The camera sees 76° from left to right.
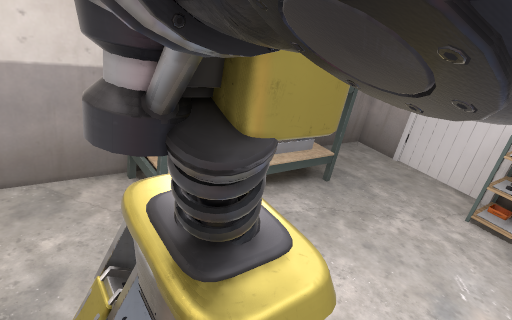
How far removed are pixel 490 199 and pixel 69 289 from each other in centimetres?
299.1

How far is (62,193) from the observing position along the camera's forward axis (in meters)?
1.83

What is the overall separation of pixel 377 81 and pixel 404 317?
1702 mm

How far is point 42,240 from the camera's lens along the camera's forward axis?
4.891ft

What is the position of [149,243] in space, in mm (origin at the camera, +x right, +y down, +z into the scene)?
(-111, 87, 343)

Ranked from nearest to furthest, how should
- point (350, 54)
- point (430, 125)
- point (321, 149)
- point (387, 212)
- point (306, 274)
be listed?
point (350, 54), point (306, 274), point (387, 212), point (321, 149), point (430, 125)

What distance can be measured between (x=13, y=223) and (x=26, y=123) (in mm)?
512

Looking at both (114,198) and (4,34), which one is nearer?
(4,34)

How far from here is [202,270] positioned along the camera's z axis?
1.020 ft

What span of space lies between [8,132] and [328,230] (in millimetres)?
1811

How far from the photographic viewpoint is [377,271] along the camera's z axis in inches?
67.73

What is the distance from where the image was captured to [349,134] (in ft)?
11.43

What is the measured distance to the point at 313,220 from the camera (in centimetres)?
204.6

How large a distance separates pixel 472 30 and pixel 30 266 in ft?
5.53

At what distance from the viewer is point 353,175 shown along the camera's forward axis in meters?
2.78

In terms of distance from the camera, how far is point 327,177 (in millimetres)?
2559

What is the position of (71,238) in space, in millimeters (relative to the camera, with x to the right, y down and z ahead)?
(-861, 366, 1534)

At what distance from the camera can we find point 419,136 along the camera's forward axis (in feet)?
10.16

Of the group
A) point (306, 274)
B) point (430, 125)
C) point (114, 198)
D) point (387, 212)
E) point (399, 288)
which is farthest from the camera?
point (430, 125)

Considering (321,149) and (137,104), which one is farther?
(321,149)

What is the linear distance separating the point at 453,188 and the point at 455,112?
3.35 m

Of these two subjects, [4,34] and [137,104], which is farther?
[4,34]

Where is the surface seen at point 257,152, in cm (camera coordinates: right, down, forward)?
(0.1, -0.6, 24.3)
